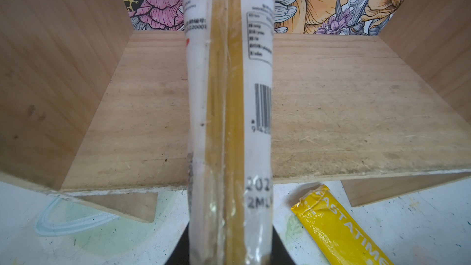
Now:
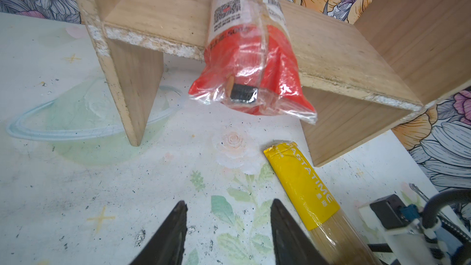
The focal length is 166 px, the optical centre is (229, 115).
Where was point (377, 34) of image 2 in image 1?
[415, 50]
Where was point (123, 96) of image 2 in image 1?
[117, 211]
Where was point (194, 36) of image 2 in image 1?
[168, 165]
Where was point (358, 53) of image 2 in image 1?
[391, 92]
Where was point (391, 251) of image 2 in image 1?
out of view
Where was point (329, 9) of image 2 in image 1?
[343, 3]
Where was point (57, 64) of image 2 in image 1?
hidden
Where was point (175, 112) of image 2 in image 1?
hidden
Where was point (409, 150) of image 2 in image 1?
out of view
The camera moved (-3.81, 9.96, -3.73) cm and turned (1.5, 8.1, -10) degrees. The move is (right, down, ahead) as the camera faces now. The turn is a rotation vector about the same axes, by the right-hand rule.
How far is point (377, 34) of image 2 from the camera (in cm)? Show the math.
In image 1: (415, 50)
Lens distortion: small
Corrected for the turn = (415, 50) rotated by (-1.5, -8.1, 10) degrees = (375, 90)
Parallax in y = 90 − 34 = 56 px
Pixels from centre = 90 − 115 = -25 px
Depth = (focal length × move down − pixels from centre × move ahead) / parallax = (166 × 9.96 − (-25) × (-3.73)) / 56 = (1653.36 − 93.25) / 56 = 1560.11 / 56 = 27.9 cm
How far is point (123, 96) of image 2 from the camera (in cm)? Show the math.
In image 1: (117, 211)
Lens distortion: small, but non-square pixels can throw off triangulation
Estimated depth ≈ 19.9 cm
